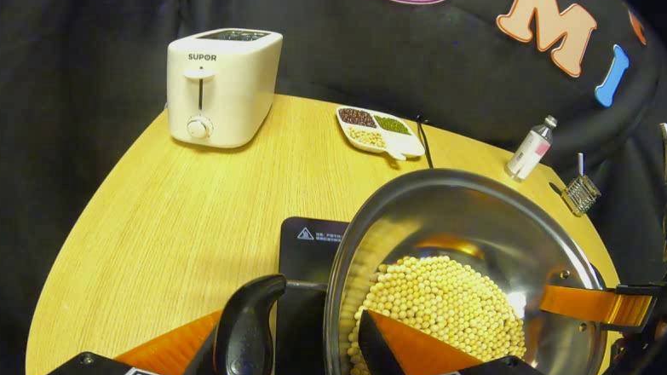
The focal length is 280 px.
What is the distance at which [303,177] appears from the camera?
0.347m

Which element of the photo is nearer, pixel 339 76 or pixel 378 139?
pixel 378 139

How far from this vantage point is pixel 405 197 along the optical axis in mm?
181

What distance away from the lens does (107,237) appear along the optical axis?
196mm

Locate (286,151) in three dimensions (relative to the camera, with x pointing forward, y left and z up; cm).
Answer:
(38.2, 6.6, 5.9)

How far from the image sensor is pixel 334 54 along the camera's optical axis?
1.718 ft

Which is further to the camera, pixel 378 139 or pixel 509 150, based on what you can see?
pixel 509 150

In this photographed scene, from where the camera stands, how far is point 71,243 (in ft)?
0.561

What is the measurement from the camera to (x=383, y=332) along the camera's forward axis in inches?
4.53

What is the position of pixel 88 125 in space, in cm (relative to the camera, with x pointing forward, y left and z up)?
(33.9, 44.4, 14.3)

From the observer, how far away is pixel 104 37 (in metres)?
0.274

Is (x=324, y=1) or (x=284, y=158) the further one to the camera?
(x=324, y=1)

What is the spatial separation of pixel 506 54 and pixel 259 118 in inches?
22.97

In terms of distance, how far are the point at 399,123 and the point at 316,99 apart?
206 mm

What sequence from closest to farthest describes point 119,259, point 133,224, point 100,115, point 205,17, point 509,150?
point 119,259 < point 133,224 < point 100,115 < point 205,17 < point 509,150

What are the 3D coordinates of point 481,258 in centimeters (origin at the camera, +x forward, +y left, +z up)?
(23.2, -14.8, -7.5)

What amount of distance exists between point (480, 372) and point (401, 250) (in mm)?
150

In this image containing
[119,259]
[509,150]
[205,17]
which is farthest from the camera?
[509,150]

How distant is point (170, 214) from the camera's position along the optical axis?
24.5 cm

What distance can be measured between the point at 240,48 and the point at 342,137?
0.242m

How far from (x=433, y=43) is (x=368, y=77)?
177 millimetres

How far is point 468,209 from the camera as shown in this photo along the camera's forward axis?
21.8 centimetres

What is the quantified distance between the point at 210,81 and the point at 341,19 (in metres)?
0.358
